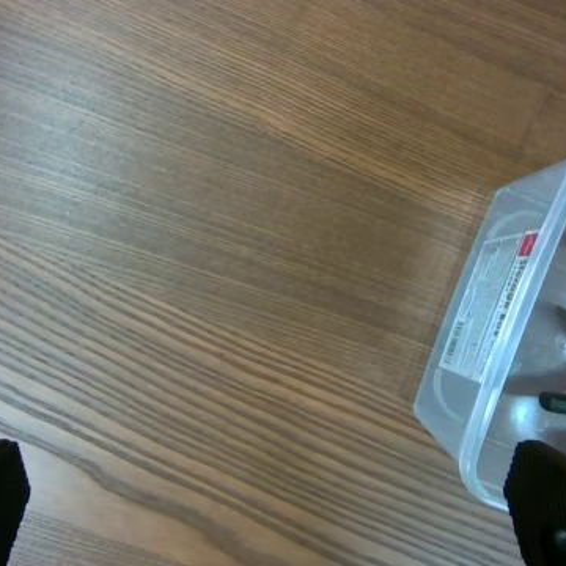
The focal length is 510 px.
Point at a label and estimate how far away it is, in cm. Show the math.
Position in the image: (478, 323)
Edges: (459, 373), (511, 236)
Apparent span = √((511 − 459)² + (373 − 236)²) = 147 px
True span ≈ 7.6 cm
Depth = focal length × true span / apparent span = 510 × 7.6 / 147 = 26.4 cm
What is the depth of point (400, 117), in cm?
32.1
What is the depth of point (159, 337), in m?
0.31
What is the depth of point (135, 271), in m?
0.31
